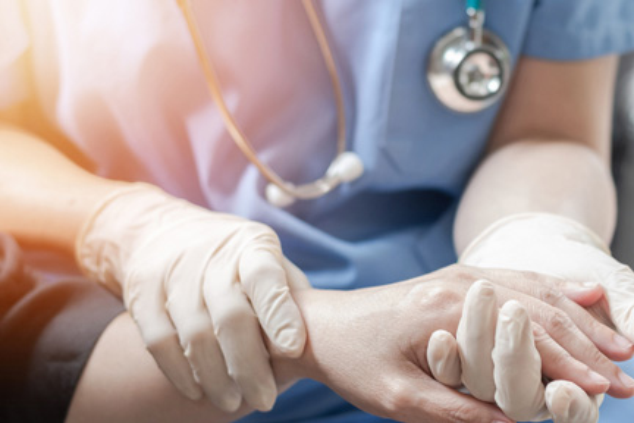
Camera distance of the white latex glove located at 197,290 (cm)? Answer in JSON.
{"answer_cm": 57}
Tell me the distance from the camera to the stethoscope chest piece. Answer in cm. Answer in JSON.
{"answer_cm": 60}
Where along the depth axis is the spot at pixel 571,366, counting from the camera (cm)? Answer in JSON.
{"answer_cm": 49}
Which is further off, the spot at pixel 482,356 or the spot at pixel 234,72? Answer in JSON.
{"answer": "spot at pixel 234,72"}
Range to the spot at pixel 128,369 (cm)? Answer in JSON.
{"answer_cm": 58}
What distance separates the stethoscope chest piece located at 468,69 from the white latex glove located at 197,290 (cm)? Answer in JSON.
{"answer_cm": 19}
